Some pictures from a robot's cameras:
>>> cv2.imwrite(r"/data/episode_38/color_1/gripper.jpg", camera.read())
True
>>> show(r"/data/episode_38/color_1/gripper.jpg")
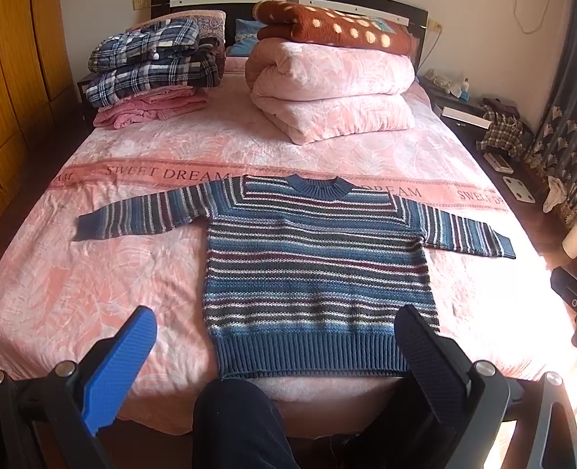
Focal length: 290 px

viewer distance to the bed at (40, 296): 0.466 m.
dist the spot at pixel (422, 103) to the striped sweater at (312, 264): 1.431 m.
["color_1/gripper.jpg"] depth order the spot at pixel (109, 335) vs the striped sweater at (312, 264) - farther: The striped sweater at (312, 264).
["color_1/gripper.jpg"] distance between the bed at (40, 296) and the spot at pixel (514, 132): 3.129 m.
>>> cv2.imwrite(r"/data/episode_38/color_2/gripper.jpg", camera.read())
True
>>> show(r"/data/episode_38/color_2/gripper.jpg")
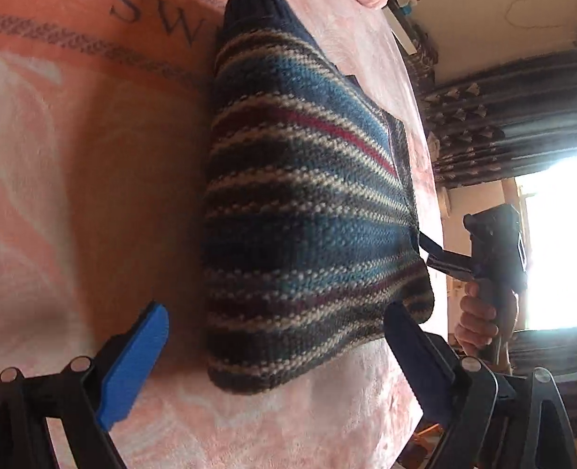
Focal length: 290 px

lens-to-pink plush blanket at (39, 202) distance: 0.085 m.
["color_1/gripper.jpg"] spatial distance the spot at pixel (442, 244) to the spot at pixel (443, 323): 0.232 m.
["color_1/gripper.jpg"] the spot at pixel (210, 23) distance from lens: 1.141 m.
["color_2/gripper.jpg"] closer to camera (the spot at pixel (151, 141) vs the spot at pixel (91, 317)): The spot at pixel (91, 317).
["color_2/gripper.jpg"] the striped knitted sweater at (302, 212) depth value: 0.119 m.
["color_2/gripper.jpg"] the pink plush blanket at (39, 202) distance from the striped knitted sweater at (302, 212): 0.112 m.
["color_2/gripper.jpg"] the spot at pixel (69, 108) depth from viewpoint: 0.095 m.
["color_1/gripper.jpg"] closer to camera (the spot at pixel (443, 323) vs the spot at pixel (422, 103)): The spot at pixel (443, 323).
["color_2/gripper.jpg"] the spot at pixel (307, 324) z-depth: 0.122 m.
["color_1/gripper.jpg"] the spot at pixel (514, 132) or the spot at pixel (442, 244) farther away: The spot at pixel (514, 132).
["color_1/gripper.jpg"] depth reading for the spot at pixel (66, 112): 1.645 m.
